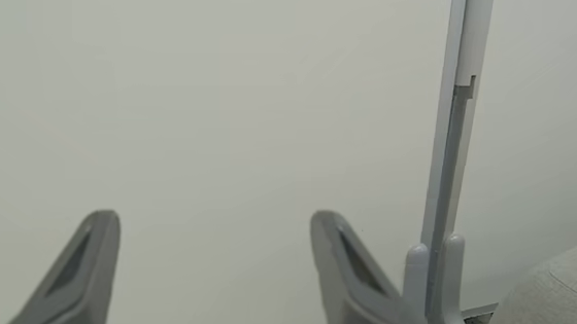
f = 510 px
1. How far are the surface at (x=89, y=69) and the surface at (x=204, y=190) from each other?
Roughly 198mm.
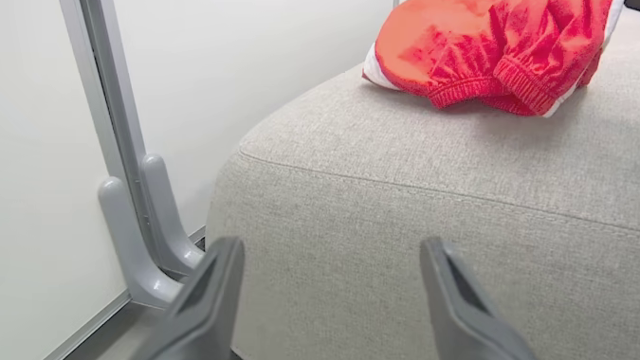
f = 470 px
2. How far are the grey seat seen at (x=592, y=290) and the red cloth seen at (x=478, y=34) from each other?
Roughly 216mm.
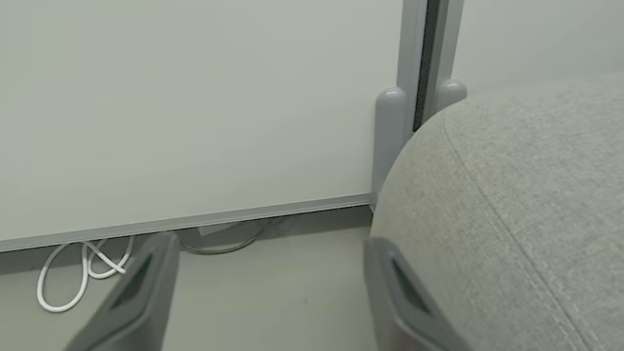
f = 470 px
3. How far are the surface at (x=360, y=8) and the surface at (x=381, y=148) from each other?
Roughly 191mm.
